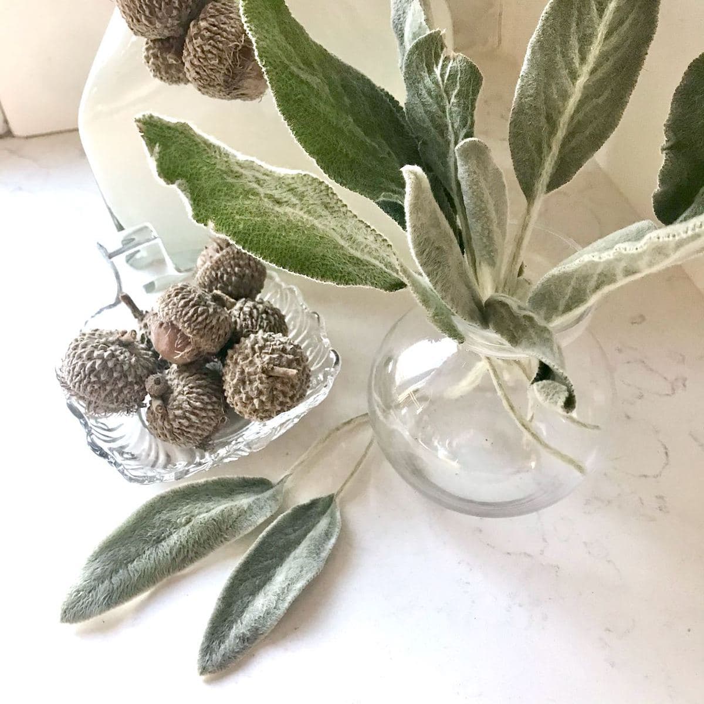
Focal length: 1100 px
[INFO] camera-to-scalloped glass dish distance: 488mm
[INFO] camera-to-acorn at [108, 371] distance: 462mm
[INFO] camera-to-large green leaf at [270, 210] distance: 352mm
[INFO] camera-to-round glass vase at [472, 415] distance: 459mm
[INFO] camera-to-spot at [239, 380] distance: 458mm
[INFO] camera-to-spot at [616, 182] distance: 580mm
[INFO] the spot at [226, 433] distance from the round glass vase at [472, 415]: 111mm
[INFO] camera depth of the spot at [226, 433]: 488mm
